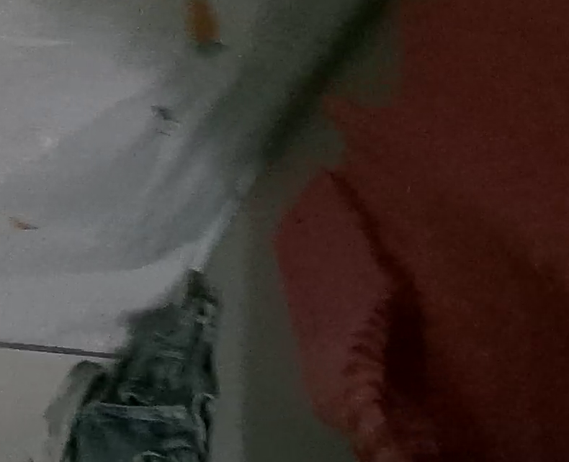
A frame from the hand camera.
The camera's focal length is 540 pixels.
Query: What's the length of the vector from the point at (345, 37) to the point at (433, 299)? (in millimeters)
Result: Just about 328 mm.
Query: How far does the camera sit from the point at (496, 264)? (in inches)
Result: 9.1 in from the camera.
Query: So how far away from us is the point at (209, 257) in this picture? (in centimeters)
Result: Close to 82.4 cm.
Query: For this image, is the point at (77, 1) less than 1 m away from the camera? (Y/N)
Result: Y
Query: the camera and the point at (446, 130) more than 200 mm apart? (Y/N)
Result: Y
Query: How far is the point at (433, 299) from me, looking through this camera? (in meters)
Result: Estimated at 0.258 m.
